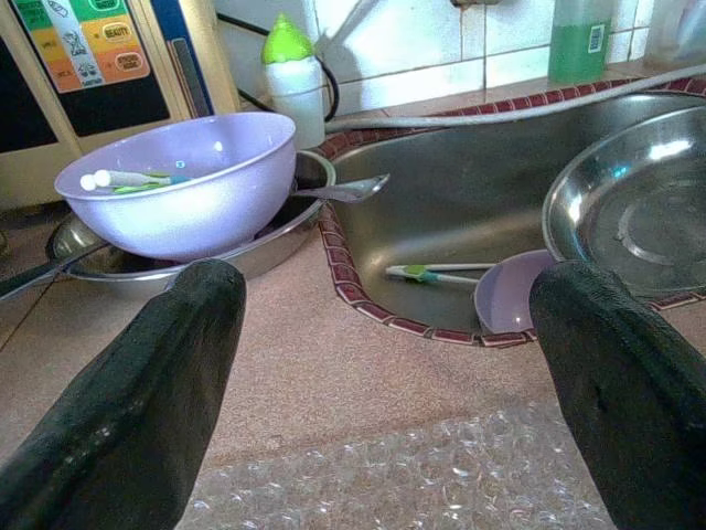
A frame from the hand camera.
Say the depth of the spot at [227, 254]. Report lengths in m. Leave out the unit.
0.215
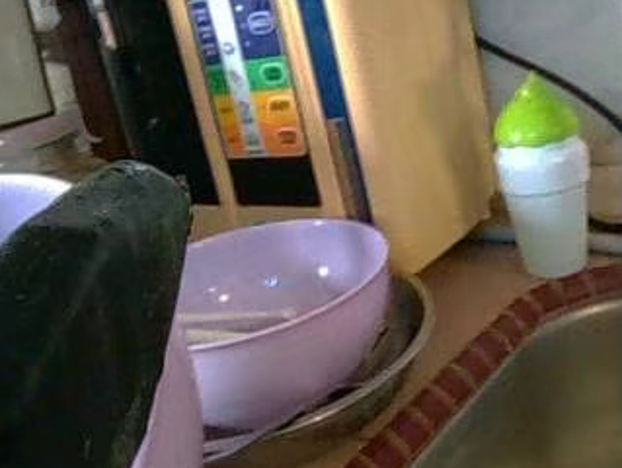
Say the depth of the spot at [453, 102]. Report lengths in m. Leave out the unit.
0.472
